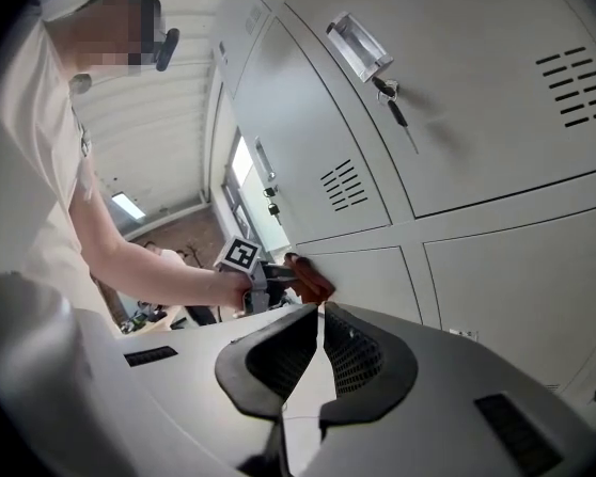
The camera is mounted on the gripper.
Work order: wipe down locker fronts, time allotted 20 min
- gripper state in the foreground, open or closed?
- Nearly closed, slight gap
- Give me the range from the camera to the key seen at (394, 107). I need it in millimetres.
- around 97 millimeters
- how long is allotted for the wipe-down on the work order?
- The work order allots 20 min.
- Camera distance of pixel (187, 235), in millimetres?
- around 3278 millimeters
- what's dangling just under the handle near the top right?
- Keys on a ring
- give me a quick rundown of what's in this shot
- A person in a white top is standing beside a bank of grey metal lockers, holding a device with a black-and-white square marker on it and a reddish-brown cloth at its end. Dark gripper jaws are in the foreground, and some keys hang from the locker locks. A cluttered part of the room is blurry in the background.
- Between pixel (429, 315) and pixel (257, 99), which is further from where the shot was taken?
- pixel (257, 99)
